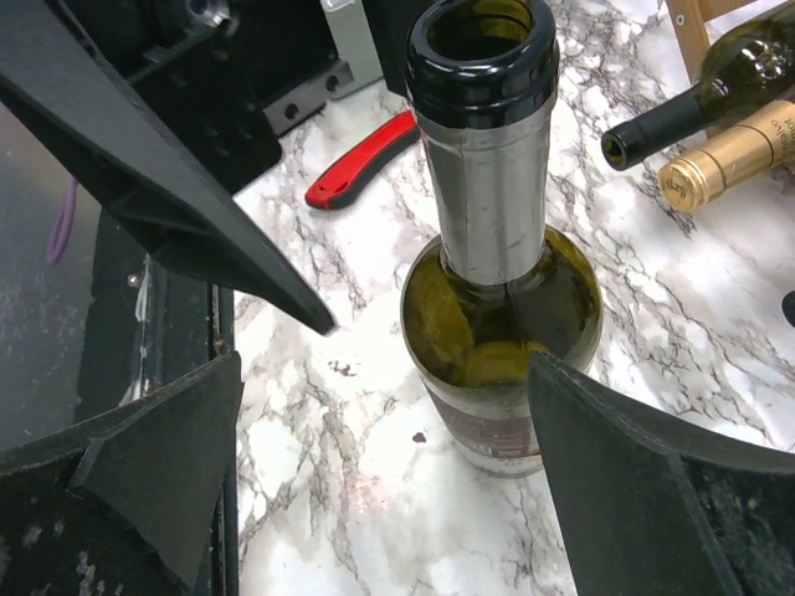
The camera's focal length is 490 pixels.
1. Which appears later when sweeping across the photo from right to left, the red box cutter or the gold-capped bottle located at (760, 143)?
the red box cutter
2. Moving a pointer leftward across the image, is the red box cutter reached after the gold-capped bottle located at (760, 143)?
yes
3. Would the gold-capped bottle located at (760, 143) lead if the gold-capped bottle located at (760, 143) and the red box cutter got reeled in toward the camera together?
yes
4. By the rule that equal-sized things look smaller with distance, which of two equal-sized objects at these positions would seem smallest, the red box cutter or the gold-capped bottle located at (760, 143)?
the red box cutter
